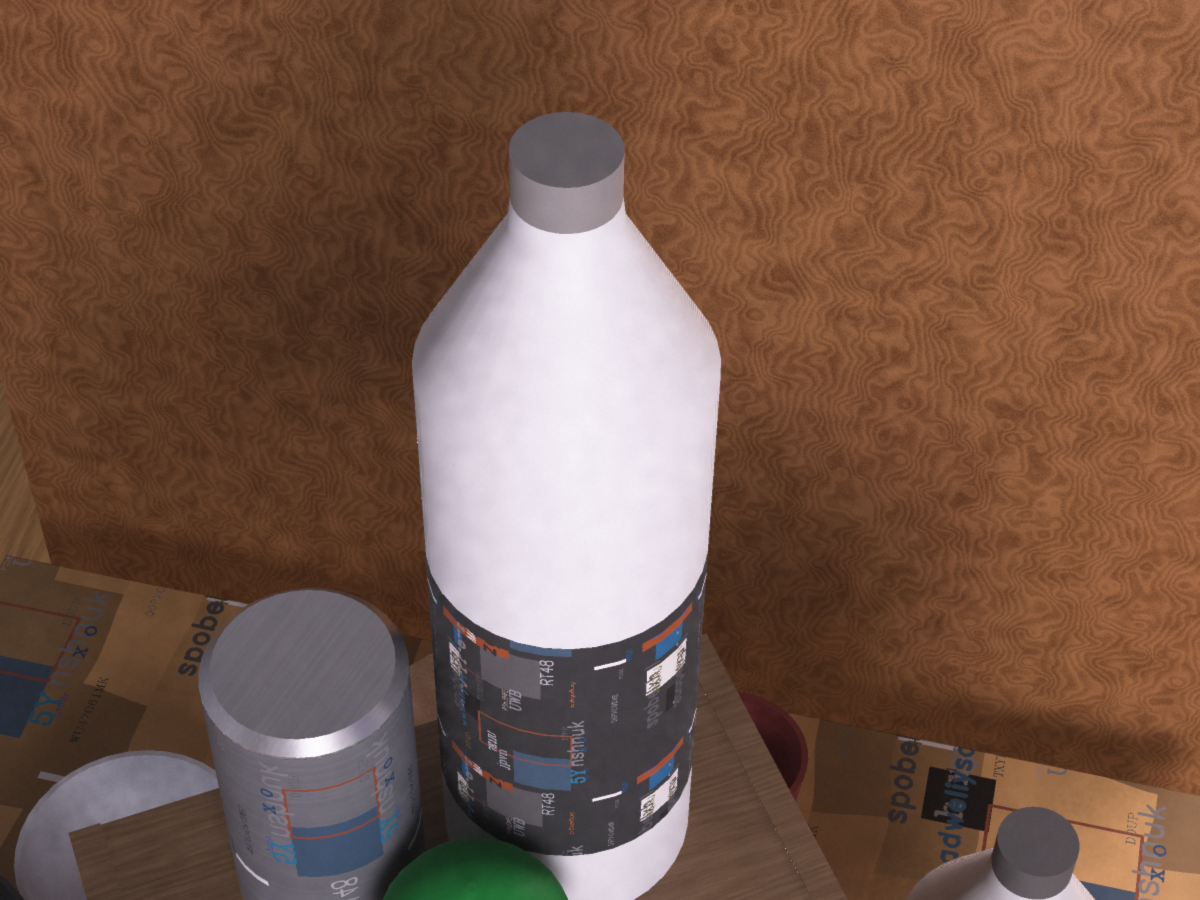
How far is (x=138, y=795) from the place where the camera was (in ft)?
3.879

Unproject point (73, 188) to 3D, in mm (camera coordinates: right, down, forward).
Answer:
(-270, -134, 1157)

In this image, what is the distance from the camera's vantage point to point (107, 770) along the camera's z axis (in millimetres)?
1174

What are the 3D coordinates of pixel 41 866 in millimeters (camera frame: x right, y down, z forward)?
(-284, 212, 1148)

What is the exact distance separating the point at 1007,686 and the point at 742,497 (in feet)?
0.652

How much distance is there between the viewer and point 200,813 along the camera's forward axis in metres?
0.812

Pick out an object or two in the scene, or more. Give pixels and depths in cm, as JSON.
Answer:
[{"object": "bottle", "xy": [568, 522], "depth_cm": 62.6}]

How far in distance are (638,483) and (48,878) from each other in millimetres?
637

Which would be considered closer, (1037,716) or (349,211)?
(349,211)

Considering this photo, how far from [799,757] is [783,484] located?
6.32 inches

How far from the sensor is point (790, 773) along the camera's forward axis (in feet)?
3.675

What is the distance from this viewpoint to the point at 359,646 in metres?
0.711

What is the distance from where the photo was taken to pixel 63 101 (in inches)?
43.81

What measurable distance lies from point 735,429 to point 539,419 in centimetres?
57.1

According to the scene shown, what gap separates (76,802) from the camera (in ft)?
3.838

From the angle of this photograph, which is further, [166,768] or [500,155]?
[166,768]

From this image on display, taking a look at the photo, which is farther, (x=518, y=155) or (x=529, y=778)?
(x=529, y=778)

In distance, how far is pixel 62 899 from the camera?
1147 millimetres
